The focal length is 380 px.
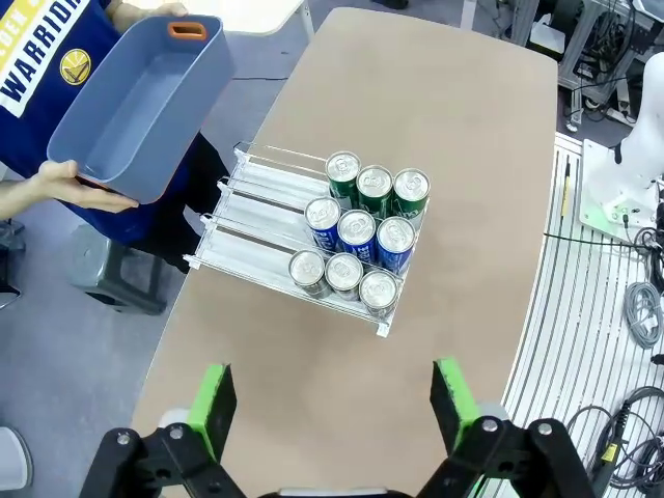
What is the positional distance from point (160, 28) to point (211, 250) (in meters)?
0.41

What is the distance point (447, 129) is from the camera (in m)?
0.69

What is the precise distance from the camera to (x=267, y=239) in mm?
662

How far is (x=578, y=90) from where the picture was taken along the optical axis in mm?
1538

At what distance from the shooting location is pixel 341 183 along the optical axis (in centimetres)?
52.9

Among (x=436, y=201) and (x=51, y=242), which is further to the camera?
(x=51, y=242)

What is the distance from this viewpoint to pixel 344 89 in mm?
747

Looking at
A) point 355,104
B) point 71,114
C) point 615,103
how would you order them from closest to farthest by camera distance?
1. point 71,114
2. point 355,104
3. point 615,103

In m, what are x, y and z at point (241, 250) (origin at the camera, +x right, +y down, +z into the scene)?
(-0.165, -0.003, 0.662)

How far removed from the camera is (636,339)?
63.0cm

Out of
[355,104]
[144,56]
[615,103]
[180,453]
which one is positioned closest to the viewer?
[180,453]

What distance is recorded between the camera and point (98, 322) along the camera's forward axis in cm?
160.7

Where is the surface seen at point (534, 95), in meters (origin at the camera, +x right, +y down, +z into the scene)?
(0.448, -0.347, 0.695)

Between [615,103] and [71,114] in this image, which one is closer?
[71,114]

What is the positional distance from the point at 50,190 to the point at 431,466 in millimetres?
692

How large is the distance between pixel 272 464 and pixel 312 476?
7.0 cm

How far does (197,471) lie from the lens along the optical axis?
80 millimetres

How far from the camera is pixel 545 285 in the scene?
708 millimetres

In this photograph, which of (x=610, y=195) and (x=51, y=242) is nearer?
(x=610, y=195)

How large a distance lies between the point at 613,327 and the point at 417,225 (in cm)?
53.2

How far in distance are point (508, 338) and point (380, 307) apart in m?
0.25

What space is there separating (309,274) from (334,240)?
6.9 centimetres

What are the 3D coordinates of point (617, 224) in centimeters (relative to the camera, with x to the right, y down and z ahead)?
(67.5, -6.6, 70.1)
